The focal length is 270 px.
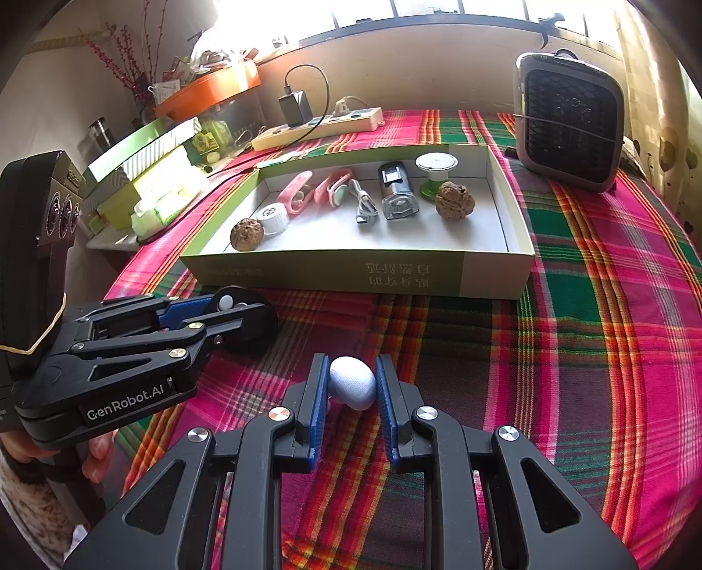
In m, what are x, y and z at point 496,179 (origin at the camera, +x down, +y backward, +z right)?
(-0.091, -0.178, 0.116)

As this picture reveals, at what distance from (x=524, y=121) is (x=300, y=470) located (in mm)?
298

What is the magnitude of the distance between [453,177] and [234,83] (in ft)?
1.793

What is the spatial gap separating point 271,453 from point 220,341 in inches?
2.93

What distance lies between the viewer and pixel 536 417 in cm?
9.2

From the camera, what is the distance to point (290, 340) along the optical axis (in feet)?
0.507

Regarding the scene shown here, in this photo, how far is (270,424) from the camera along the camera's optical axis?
7.3cm

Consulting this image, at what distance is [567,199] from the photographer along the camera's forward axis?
0.572 ft

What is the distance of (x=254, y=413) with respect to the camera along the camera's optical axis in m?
0.129

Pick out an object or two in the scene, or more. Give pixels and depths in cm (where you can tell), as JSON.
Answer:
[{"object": "white egg", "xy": [353, 381], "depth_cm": 10.5}, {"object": "plaid cloth", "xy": [592, 350]}, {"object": "box", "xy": [351, 273], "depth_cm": 14.8}]

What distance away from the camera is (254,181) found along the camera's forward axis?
0.855ft

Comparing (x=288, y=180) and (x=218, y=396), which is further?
(x=288, y=180)

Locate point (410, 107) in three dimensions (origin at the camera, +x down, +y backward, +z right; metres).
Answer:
(-0.408, -0.476, 0.134)

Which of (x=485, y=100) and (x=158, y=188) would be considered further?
(x=485, y=100)

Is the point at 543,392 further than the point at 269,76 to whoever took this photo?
No

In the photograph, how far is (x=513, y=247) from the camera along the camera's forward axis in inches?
5.63

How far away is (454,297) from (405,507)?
111mm

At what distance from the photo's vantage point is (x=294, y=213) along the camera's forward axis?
234mm
